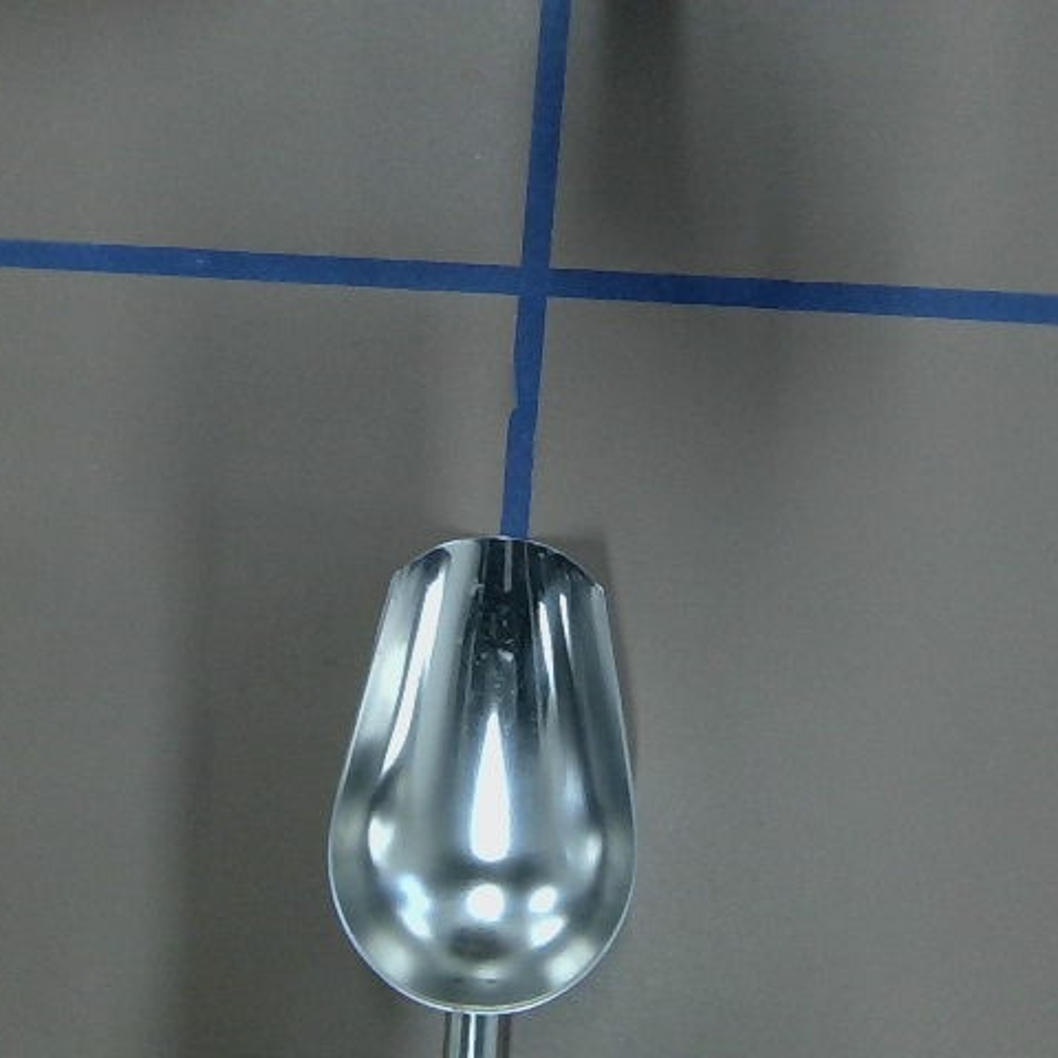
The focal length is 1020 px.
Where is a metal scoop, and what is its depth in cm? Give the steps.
Position in the image: (483, 805)
Endpoints: (338, 797), (631, 797)
Size in pixels = 631 − 338 = 293 px
Real size ≈ 9.7 cm
Distance = focal length × real size ÷ size in pixels = 1020 × 9.7 ÷ 293 = 33.8 cm
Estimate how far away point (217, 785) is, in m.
0.37
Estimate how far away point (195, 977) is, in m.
0.38
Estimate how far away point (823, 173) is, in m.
0.35
